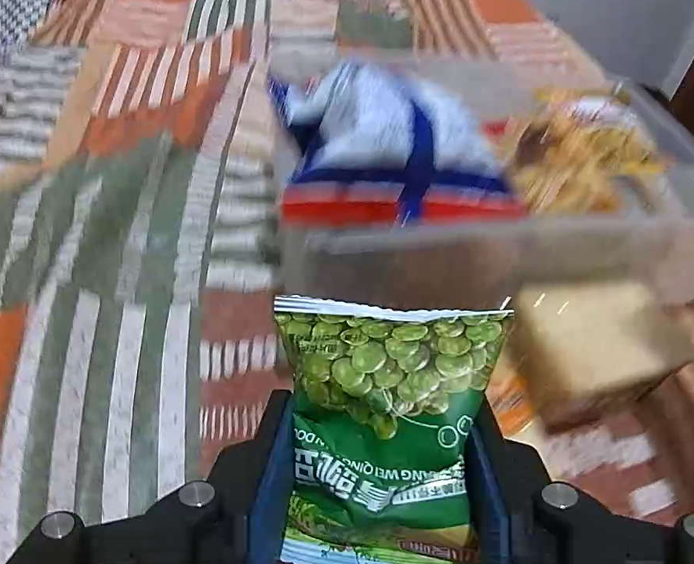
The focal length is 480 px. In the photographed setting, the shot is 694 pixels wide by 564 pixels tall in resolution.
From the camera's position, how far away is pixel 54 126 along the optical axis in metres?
0.40

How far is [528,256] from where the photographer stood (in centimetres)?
18.0

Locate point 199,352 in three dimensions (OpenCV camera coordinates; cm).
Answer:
(-6.8, 3.2, 21.4)

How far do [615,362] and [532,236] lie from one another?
0.06 metres

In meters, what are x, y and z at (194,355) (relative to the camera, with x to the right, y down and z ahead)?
(-0.070, 0.034, 0.212)

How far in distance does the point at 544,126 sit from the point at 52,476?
0.28 m

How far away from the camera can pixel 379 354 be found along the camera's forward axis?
4.17 inches

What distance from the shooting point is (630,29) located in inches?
64.17

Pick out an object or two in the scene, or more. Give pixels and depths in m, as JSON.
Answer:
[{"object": "green pea snack packet", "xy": [393, 402], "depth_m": 0.101}, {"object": "tan pack", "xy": [608, 347], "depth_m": 0.175}, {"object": "patchwork bedspread", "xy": [67, 285], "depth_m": 0.206}]

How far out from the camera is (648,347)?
176 millimetres

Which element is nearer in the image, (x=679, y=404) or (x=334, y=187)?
(x=334, y=187)

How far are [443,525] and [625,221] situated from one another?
149 mm

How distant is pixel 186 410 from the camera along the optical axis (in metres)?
0.20

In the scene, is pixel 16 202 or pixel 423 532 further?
pixel 16 202

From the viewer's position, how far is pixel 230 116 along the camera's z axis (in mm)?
345

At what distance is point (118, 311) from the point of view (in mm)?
218

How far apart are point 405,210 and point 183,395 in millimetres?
124

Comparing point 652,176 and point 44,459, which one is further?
point 652,176
